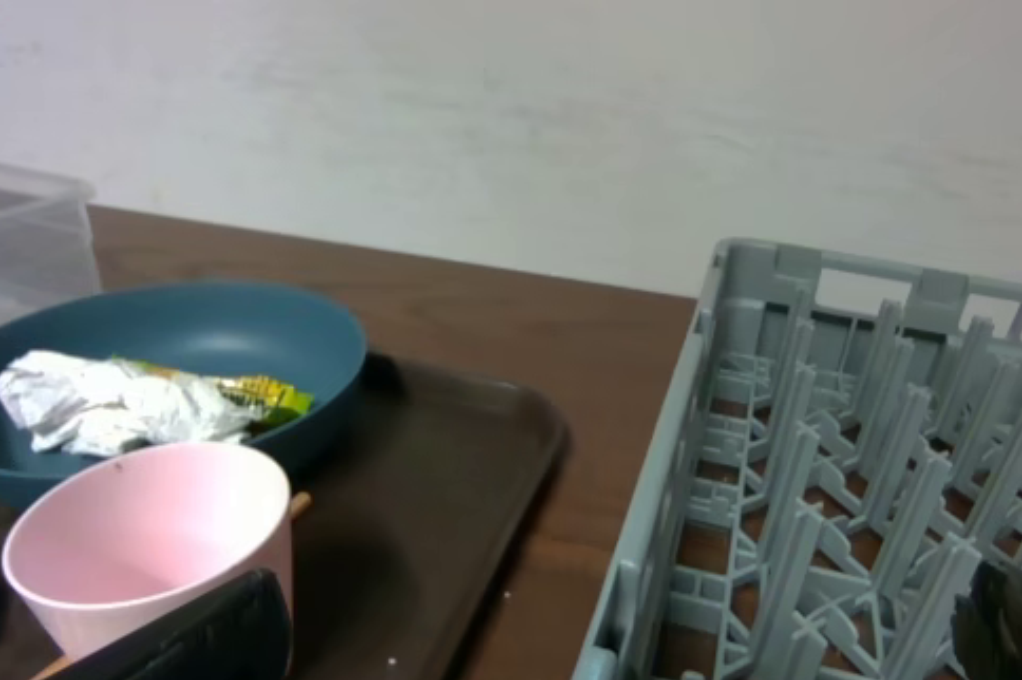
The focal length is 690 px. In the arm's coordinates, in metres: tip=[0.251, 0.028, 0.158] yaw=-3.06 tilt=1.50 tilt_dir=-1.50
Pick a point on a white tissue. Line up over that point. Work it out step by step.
White tissue: pixel (96, 408)
Where the gripper would land: below the picture
Error right in the picture ≈ -0.256 m
Error up in the picture ≈ 0.228 m
Picture right, in the arm's axes = (cos(yaw), sin(yaw)) = (cos(-3.06), sin(-3.06)) = (-0.997, -0.082)
Picture up, in the arm's axes = (-sin(yaw), cos(yaw)) = (0.082, -0.997)
Move = error right × picture right + error up × picture up = -0.256 × (-0.997, -0.082) + 0.228 × (0.082, -0.997) = (0.274, -0.206) m
New position = tip + move = (0.251, 0.028) + (0.274, -0.206) = (0.525, -0.178) m
Length of the move = √(0.274² + (-0.206)²) = 0.343 m
Lined up already (within 0.02 m)? 0.343 ≥ 0.02, so no
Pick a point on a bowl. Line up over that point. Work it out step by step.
Bowl: pixel (212, 328)
Where the gripper would land: below the picture
Error right in the picture ≈ -0.248 m
Error up in the picture ≈ 0.328 m
Picture right, in the arm's axes = (cos(yaw), sin(yaw)) = (cos(-3.06), sin(-3.06)) = (-0.997, -0.082)
Picture up, in the arm's axes = (-sin(yaw), cos(yaw)) = (0.082, -0.997)
Move = error right × picture right + error up × picture up = -0.248 × (-0.997, -0.082) + 0.328 × (0.082, -0.997) = (0.274, -0.307) m
New position = tip + move = (0.251, 0.028) + (0.274, -0.307) = (0.525, -0.279) m
Length of the move = √(0.274² + (-0.307)²) = 0.411 m
Lined up already (within 0.02 m)? 0.411 ≥ 0.02, so no
